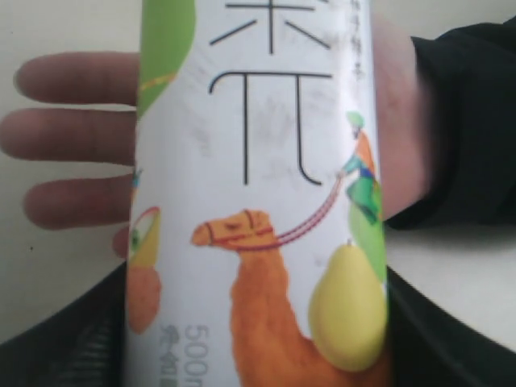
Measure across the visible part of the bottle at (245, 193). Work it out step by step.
True span ≈ 5.5 cm
Endpoints: (133, 193), (380, 193)
Span in the image = 380 − 133 = 247 px
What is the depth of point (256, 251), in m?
0.08
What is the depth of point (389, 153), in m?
0.16
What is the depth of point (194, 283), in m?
0.08
